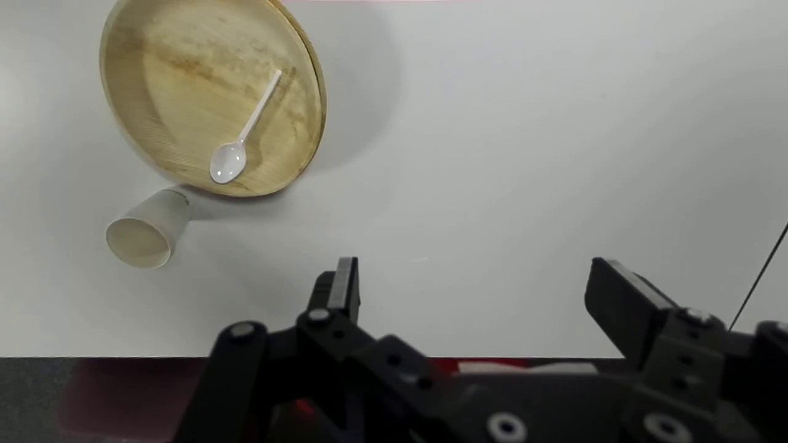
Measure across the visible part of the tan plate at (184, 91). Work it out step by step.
Actual size ≈ 25.2 cm
Edges: (106, 99), (325, 99)
Apparent size = 325 − 106 = 219 px
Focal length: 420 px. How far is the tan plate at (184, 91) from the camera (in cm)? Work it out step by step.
Distance = focal length × actual size / apparent size = 420 × 25.2 / 219 = 48.3 cm
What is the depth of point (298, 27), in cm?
43.4
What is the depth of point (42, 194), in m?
0.60
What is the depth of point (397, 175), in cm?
57.3
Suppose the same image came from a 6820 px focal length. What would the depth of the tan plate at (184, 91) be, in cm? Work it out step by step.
Distance = focal length × actual size / apparent size = 6820 × 25.2 / 219 = 784.8 cm
